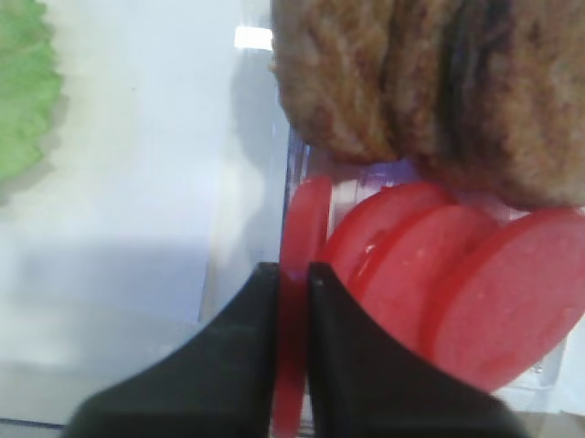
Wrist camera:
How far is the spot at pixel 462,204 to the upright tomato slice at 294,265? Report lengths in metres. The distance is about 0.074 metres.
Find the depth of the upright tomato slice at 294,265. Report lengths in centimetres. I'd say 11.6 centimetres.
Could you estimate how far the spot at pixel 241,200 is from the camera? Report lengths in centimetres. The depth is 19.2 centimetres.
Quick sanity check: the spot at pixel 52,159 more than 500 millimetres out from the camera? Nope
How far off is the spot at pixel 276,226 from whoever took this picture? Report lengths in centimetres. About 19.3 centimetres.
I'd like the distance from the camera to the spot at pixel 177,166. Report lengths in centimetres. Close to 19.0 centimetres.
